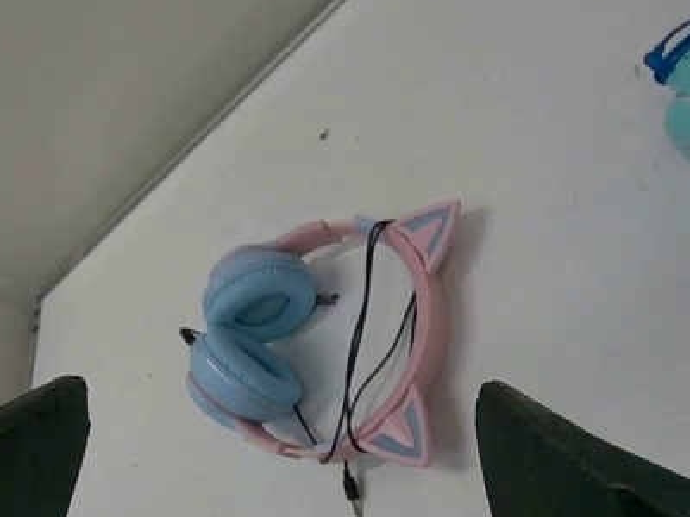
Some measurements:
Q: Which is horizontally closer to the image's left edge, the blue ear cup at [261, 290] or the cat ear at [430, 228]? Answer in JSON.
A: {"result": "the blue ear cup"}
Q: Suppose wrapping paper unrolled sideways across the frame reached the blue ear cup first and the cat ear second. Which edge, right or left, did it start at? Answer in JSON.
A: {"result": "left"}
